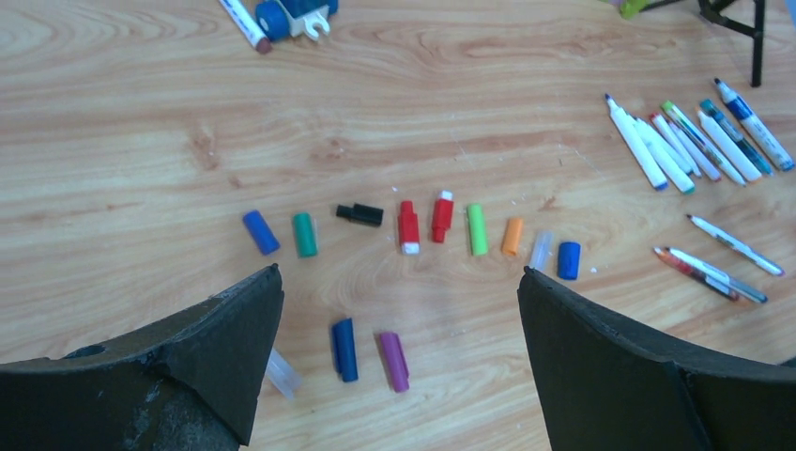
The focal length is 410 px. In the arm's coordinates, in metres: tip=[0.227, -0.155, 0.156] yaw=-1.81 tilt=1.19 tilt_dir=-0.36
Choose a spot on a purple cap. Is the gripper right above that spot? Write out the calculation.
Purple cap: at (390, 342)
Spot straight below the gripper: (339, 309)
Error right in the picture ≈ 0.036 m
Error up in the picture ≈ -0.021 m
Picture right, in the arm's axes = (cos(yaw), sin(yaw)) = (cos(-1.81), sin(-1.81)) = (-0.237, -0.972)
Picture up, in the arm's axes = (-sin(yaw), cos(yaw)) = (0.972, -0.237)
Move = error right * picture right + error up * picture up = 0.036 * (-0.237, -0.972) + (-0.021) * (0.972, -0.237) = (-0.029, -0.030) m
New position = tip + move = (0.227, -0.155) + (-0.029, -0.030) = (0.198, -0.185) m
Length of the move = sqrt((-0.029)^2 + (-0.030)^2) = 0.042 m
Lined up (within 0.02 m)? 0.042 >= 0.02, so no
